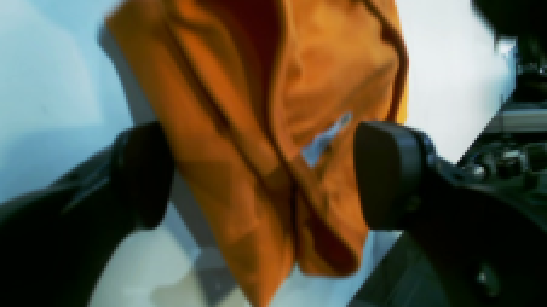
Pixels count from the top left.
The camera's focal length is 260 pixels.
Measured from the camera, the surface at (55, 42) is 8.2 cm away.
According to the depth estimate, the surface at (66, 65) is 8.5 cm from the camera.
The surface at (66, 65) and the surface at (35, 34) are 1.2 cm apart.
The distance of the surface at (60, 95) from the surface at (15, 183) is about 3.2 cm.
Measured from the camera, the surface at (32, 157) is 8.1 cm away.
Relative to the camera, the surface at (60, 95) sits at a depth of 8.4 cm.
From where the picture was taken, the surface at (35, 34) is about 7.9 cm away.
